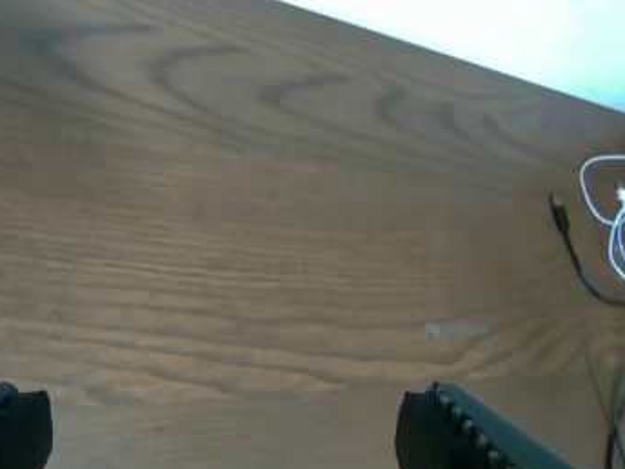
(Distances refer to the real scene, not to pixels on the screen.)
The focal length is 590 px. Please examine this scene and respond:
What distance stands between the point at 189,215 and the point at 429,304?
0.816 feet

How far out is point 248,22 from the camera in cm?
51.6

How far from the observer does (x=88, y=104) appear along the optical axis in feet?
1.32

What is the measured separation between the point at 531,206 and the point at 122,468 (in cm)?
53.4

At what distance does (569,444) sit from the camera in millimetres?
634

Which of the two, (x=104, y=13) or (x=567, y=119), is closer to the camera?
(x=104, y=13)

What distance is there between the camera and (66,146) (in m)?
0.38

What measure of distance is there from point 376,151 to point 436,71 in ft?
0.52

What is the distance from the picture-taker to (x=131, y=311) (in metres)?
0.39

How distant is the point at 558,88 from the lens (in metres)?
0.81

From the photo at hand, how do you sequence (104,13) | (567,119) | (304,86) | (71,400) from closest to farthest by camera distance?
(71,400), (104,13), (304,86), (567,119)

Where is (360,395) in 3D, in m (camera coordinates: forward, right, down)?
(0.486, 0.036, 0.128)

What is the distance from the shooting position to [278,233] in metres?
0.48

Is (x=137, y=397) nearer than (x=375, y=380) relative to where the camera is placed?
Yes

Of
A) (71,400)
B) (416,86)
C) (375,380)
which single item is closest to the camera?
(71,400)

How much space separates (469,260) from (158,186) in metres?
0.33

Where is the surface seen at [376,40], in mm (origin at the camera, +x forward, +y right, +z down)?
(620, 65, -201)

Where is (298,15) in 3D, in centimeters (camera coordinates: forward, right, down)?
(55.9, -1.4, -20.9)

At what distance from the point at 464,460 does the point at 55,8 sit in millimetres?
427

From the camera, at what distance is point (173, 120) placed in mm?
443

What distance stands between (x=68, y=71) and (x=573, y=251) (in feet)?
1.95

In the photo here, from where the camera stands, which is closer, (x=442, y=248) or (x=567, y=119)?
(x=442, y=248)

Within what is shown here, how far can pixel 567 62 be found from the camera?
0.75m
